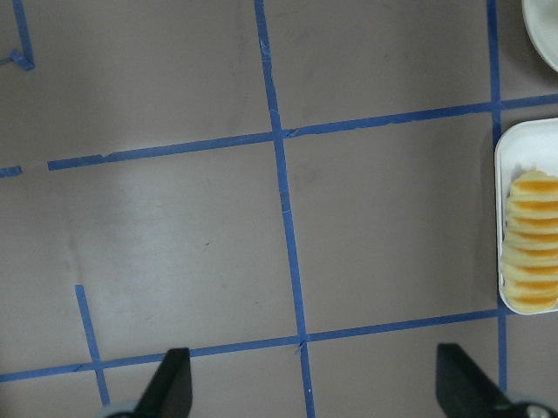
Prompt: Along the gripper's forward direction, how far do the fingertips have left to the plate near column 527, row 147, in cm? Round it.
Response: about 29 cm

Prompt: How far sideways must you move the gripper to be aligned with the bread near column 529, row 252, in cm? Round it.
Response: right 24 cm

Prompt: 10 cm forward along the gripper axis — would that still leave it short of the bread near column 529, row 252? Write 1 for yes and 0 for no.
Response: 1

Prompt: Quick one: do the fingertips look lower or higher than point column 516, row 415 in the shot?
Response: higher

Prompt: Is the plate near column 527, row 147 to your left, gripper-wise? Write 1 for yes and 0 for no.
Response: 0

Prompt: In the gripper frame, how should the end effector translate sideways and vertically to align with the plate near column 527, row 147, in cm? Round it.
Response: right 25 cm; up 10 cm

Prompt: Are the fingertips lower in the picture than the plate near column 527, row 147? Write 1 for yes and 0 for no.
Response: 1

